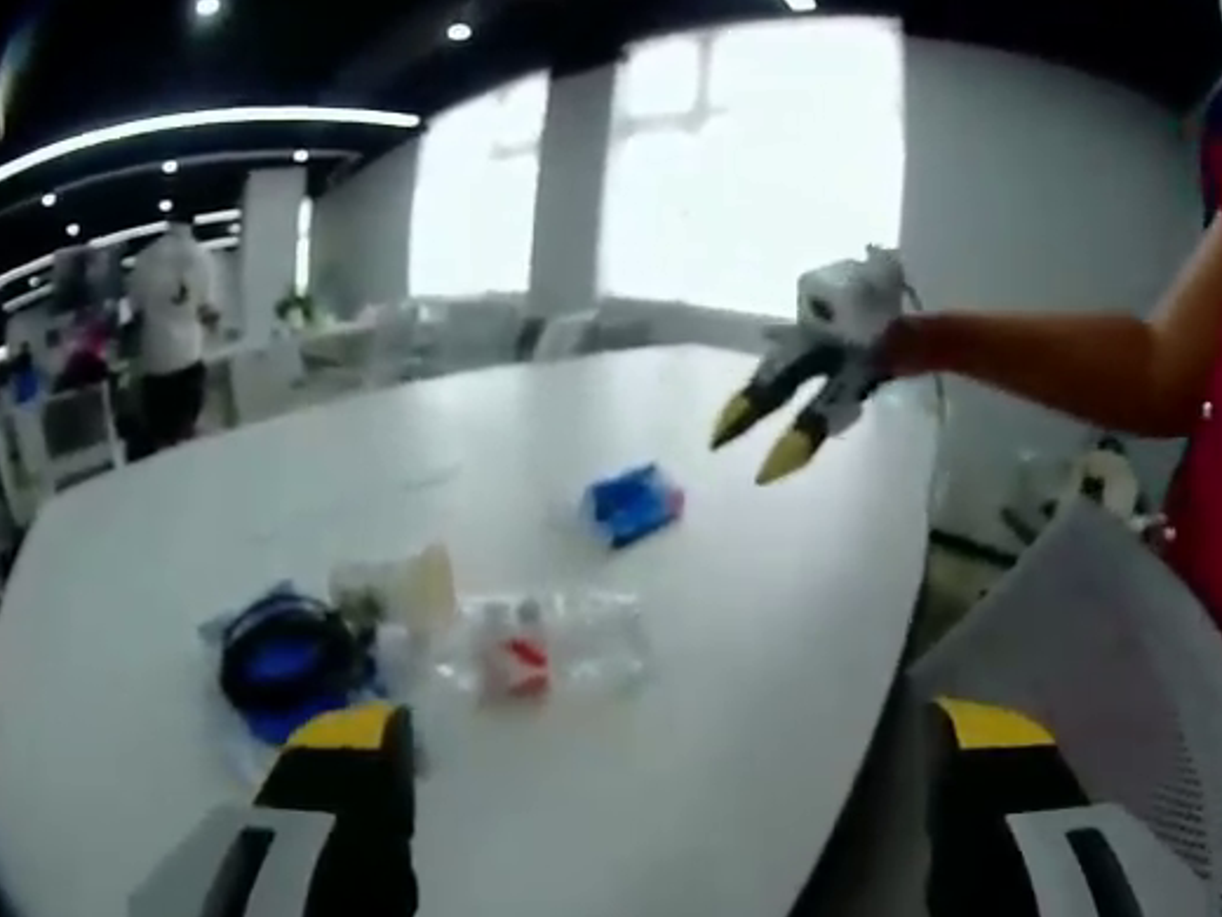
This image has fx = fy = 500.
Question: Where, right or left, would the paper cup be in a left-right mirrored copy of the picture?
A: left B: right
Answer: B

Question: In the camera image, which way does the gripper travel when it goes straight from the blue packet at 630,504 over to the paper cup: right or left?
A: left B: right
Answer: A

